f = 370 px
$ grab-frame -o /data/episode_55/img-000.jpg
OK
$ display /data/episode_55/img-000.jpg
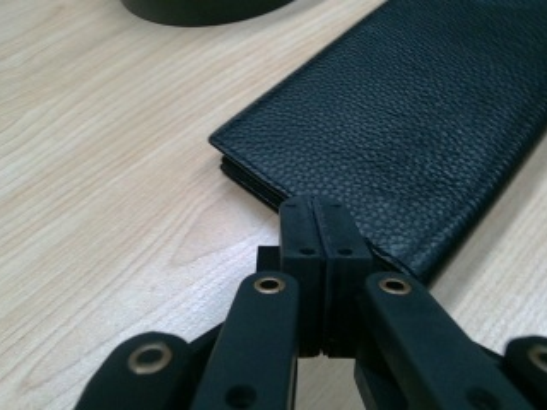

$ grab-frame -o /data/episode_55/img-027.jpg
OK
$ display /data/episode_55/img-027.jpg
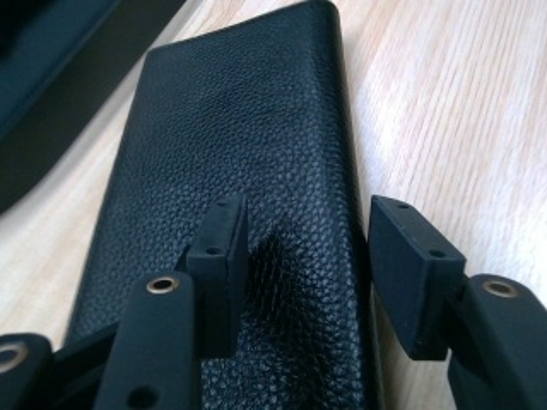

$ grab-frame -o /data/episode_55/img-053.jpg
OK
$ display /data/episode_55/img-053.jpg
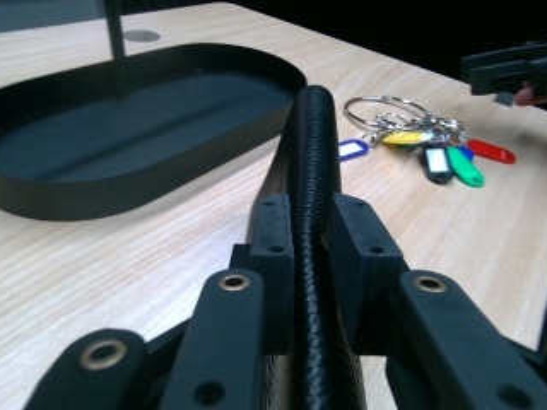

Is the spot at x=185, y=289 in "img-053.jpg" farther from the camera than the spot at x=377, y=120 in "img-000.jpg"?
Yes

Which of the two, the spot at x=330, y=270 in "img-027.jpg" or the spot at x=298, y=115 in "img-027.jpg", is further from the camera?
The spot at x=298, y=115 in "img-027.jpg"

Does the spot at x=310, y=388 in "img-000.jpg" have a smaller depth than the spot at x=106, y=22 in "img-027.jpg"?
Yes

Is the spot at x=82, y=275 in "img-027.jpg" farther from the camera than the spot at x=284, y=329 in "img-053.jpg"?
Yes

